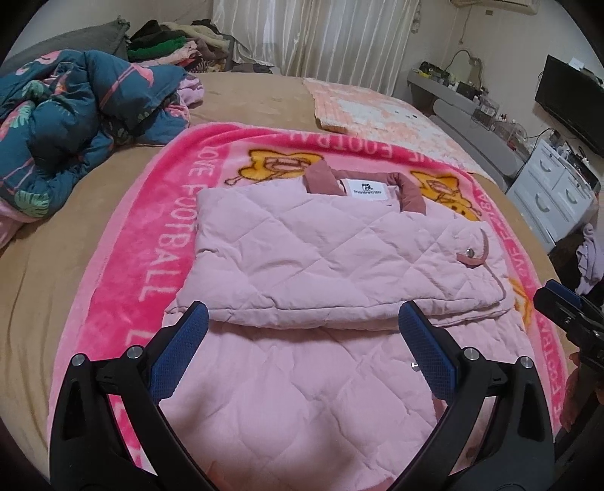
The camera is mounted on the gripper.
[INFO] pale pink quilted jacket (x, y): (332, 264)
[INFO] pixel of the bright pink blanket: (159, 234)
